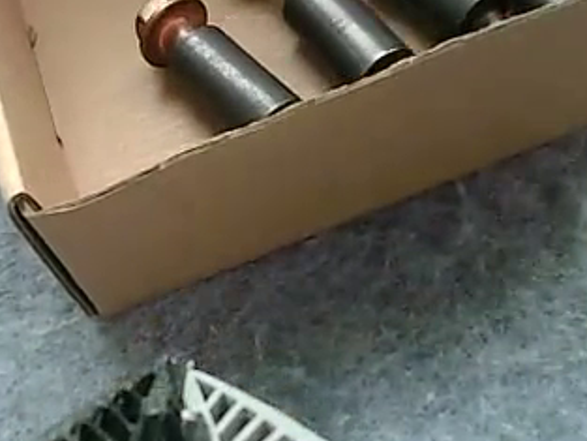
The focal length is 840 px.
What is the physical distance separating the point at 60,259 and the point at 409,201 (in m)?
0.082

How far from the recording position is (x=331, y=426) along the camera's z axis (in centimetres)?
17.6

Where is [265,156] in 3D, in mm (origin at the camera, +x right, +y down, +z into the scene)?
(-6, -12, 166)

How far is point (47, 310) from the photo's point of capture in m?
0.200

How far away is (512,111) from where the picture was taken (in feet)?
0.613

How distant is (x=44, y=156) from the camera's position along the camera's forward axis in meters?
0.187

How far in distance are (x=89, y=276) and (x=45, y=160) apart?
3.0cm

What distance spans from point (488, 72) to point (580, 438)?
74 mm

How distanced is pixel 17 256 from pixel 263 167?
0.256ft

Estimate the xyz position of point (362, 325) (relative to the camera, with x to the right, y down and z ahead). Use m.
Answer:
(0.015, 0.023, 0.187)

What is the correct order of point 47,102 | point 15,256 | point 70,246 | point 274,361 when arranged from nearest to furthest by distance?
point 70,246 → point 274,361 → point 15,256 → point 47,102

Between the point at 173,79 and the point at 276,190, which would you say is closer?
the point at 276,190

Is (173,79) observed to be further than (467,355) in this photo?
Yes

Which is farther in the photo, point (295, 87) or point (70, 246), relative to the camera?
point (295, 87)

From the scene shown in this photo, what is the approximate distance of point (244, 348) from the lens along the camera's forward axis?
0.615 feet

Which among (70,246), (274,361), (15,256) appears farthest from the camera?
(15,256)

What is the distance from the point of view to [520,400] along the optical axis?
0.174 meters

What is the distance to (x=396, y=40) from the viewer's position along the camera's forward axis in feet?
0.673

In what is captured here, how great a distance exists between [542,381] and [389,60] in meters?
0.080

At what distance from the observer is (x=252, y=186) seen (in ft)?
0.567

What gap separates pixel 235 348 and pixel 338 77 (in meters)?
0.076

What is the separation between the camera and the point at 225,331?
190 mm

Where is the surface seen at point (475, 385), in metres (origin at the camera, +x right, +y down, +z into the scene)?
(0.037, 0.034, 0.177)
